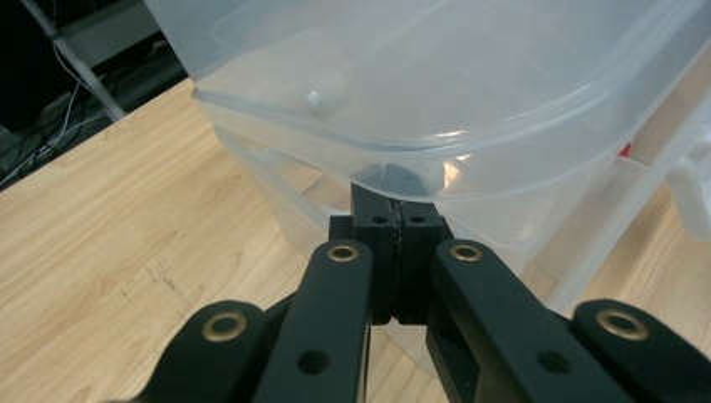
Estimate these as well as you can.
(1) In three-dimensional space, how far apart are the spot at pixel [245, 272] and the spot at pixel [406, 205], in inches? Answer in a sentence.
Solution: The segment joining the spot at pixel [245, 272] and the spot at pixel [406, 205] has a length of 7.2 in.
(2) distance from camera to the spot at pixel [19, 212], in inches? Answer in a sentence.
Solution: The camera is separated from the spot at pixel [19, 212] by 12.5 in.
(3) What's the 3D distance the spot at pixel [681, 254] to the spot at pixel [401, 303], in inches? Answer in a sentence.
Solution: The Euclidean distance from the spot at pixel [681, 254] to the spot at pixel [401, 303] measures 8.8 in.
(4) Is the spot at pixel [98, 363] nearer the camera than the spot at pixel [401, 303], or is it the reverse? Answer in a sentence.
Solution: Depth-wise, of the spot at pixel [98, 363] and the spot at pixel [401, 303], the nearer is the spot at pixel [401, 303].
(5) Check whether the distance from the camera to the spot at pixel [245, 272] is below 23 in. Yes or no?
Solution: Yes
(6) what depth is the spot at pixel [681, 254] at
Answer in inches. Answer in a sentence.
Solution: The spot at pixel [681, 254] is at a depth of 8.5 in.
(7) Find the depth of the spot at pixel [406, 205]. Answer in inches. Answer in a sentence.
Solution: The image puts the spot at pixel [406, 205] at a depth of 3.8 in.
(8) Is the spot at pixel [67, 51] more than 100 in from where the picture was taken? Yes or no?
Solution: No
